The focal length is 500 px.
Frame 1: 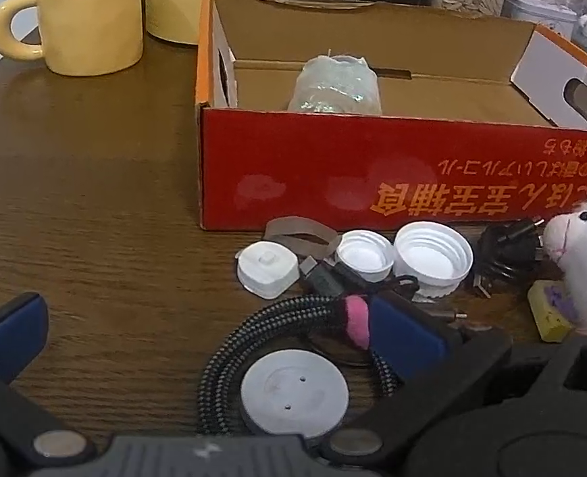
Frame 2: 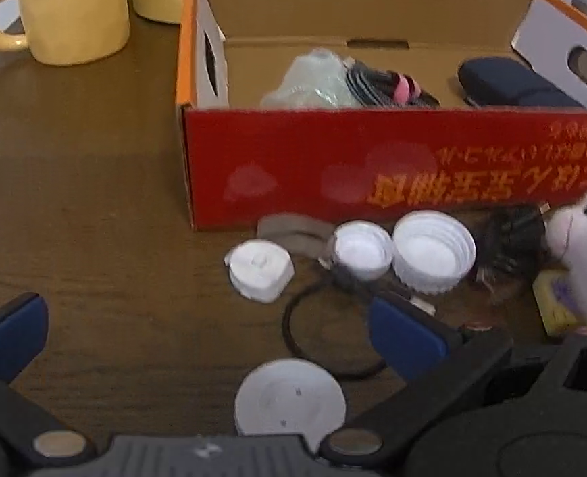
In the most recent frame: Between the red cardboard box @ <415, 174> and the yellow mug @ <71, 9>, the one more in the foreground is the red cardboard box.
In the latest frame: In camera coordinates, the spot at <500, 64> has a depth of 354 millimetres.
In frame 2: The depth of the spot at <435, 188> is 247 millimetres.
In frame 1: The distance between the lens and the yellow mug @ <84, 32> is 364 millimetres.
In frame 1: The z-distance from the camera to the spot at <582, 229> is 205 millimetres.
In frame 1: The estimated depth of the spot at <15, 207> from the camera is 253 millimetres.
